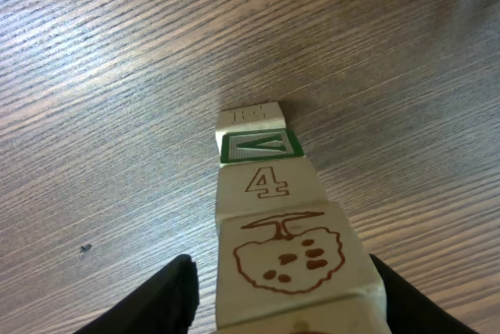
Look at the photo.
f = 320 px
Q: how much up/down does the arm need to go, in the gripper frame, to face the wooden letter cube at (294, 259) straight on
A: up 1.9cm
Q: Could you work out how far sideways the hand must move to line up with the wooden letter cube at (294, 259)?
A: right 0.5cm
